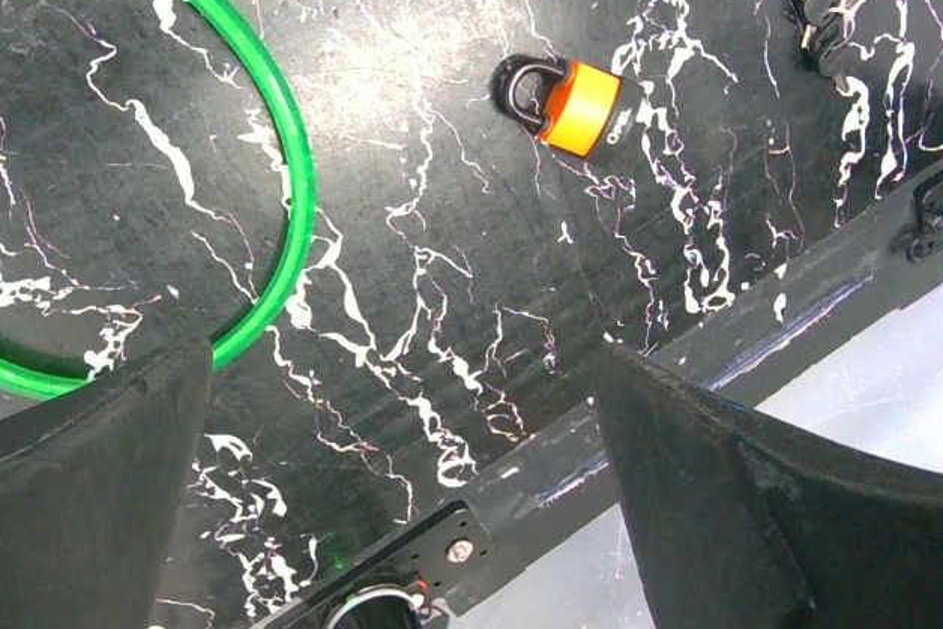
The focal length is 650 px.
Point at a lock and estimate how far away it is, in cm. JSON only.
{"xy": [581, 125], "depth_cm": 32.7}
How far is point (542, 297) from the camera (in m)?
0.396
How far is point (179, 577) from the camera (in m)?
0.387
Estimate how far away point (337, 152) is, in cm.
31.0
